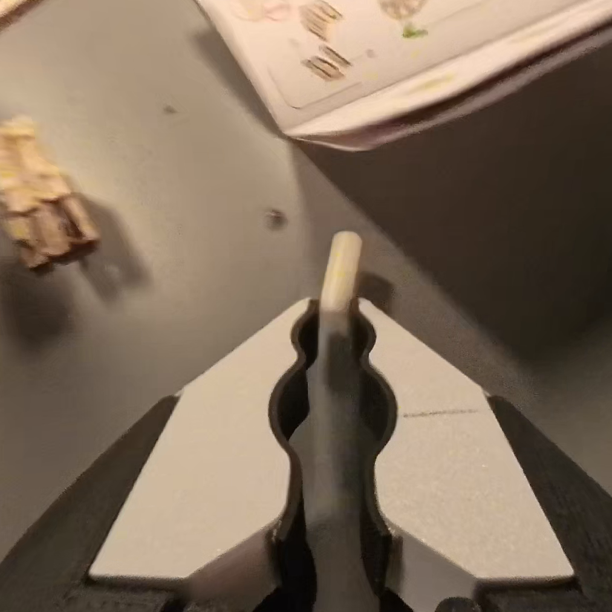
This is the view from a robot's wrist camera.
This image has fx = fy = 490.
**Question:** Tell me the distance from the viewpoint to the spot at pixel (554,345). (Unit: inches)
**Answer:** 6.0

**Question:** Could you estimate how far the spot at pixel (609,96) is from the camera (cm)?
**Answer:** 19.2

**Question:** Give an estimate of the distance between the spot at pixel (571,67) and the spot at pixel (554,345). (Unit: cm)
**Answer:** 12.1

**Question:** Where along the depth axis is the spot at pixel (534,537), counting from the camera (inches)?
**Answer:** 2.5

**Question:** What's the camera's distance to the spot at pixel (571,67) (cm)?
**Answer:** 19.9

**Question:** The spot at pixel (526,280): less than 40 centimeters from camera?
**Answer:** yep

